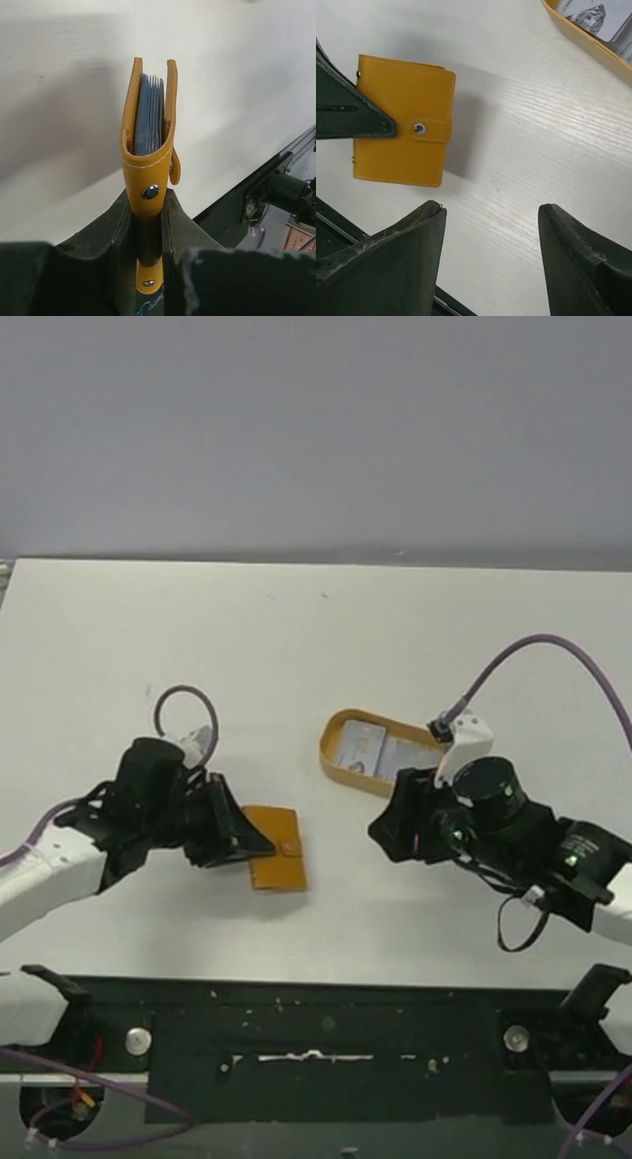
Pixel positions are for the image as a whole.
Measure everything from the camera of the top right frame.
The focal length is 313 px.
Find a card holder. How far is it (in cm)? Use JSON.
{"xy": [402, 119], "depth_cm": 26.2}
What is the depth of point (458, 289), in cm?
32.0
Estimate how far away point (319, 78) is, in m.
0.233
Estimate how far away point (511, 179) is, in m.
0.300
